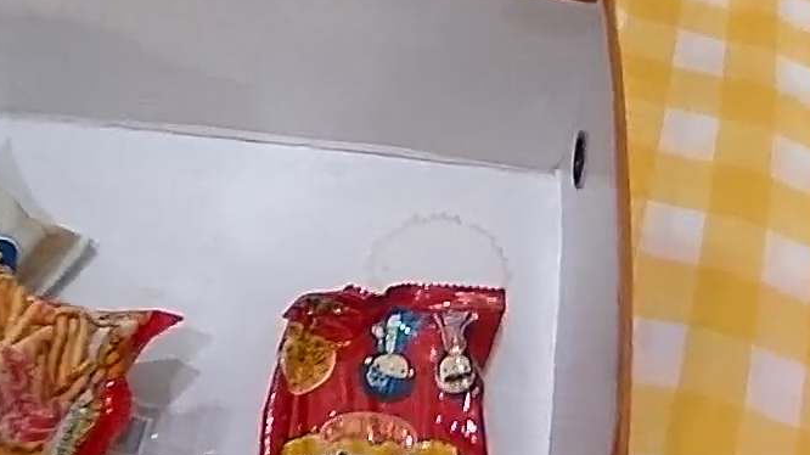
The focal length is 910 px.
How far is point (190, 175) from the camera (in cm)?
40.1
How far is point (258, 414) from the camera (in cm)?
33.5
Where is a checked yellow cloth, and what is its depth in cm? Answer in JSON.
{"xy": [759, 83], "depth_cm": 42.2}
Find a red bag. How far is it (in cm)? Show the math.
Pixel: (388, 399)
Endpoints: (267, 390), (483, 406)
Span in pixels = sqrt((483 - 267)^2 + (406 - 390)^2) = 217 px
True span ≈ 7.4 cm
Depth = focal length * true span / span in pixels = 910 * 7.4 / 217 = 31.0 cm
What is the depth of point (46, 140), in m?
0.42
